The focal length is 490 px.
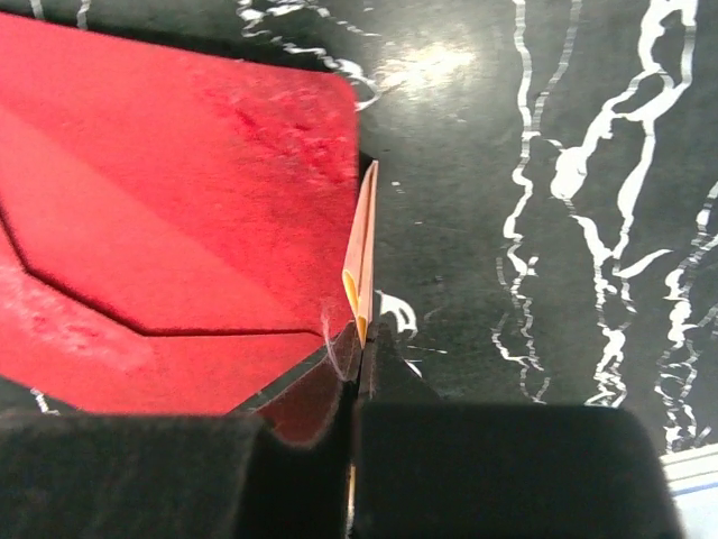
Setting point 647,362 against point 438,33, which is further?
point 647,362

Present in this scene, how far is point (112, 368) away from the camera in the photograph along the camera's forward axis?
21.7cm

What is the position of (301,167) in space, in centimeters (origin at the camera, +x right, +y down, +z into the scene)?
(-1.8, -3.3, 15.9)

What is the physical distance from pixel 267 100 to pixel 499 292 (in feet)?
0.413

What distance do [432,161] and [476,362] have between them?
4.47 inches

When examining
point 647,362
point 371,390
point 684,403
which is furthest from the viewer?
point 684,403

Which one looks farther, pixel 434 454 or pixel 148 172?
pixel 148 172

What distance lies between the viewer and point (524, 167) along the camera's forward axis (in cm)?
17.2

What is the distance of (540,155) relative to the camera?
0.169 metres

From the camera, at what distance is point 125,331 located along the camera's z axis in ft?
0.669

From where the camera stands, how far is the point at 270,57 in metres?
0.143

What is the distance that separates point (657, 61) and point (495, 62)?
0.180 feet

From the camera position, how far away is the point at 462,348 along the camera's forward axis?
0.757 feet

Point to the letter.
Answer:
(362, 253)

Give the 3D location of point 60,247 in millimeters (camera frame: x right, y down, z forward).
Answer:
(-105, -8, 177)

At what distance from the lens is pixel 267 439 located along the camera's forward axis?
0.132ft

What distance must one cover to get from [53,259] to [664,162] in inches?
8.93

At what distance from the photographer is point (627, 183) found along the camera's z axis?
0.179 meters
